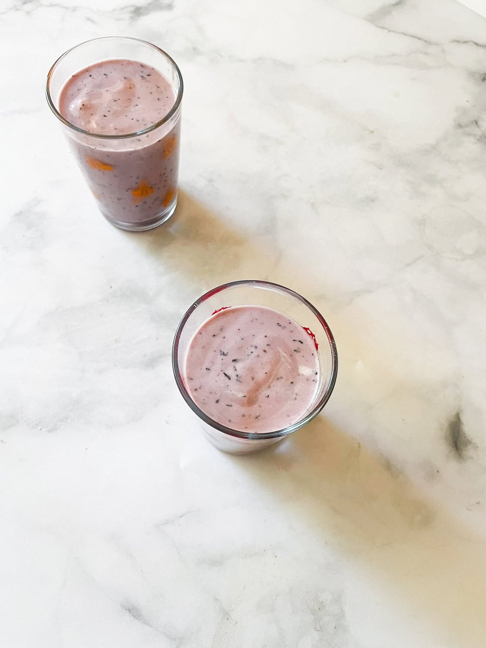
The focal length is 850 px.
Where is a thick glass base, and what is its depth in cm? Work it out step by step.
Pixel: (145, 223)
Opposite edges: (115, 227), (175, 210)
Size in pixels = √((175 - 115)² + (227 - 210)²) = 62 px
Actual size ≈ 4.2 cm
Depth = focal length · actual size / size in pixels = 850 · 4.2 / 62 = 57.6 cm
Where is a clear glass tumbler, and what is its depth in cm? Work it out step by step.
Pixel: (129, 155)
Opposite edges: (100, 38), (146, 229)
Size in pixels = √((146 - 100)² + (229 - 38)²) = 196 px
Actual size ≈ 12.4 cm
Depth = focal length · actual size / size in pixels = 850 · 12.4 / 196 = 53.8 cm
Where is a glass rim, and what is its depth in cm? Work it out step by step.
Pixel: (240, 432)
Opposite edges: (188, 309), (317, 412)
Size in pixels = √((317 - 188)² + (412 - 309)²) = 165 px
Actual size ≈ 9.2 cm
Depth = focal length · actual size / size in pixels = 850 · 9.2 / 165 = 47.4 cm
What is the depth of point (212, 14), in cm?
67.0
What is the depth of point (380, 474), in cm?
52.3
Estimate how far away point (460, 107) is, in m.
0.646
